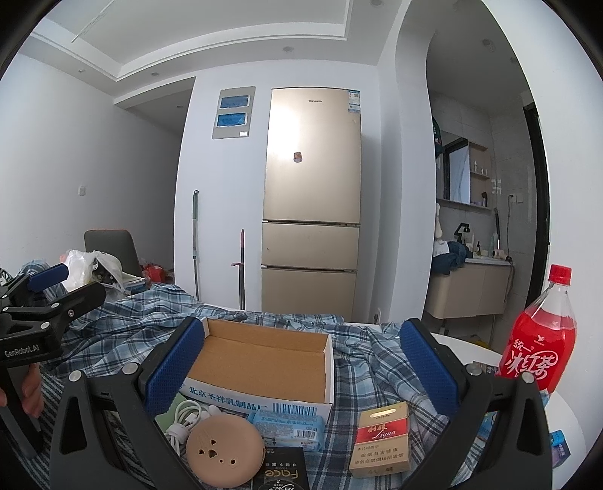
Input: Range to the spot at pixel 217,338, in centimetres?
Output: 40.8cm.
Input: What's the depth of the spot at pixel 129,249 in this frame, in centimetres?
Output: 97.3cm.
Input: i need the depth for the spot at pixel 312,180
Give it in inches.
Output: 46.8in.
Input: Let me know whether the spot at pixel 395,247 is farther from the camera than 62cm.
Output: Yes.
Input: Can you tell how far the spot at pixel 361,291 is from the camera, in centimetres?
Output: 176.4cm.
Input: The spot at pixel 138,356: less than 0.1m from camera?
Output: No.
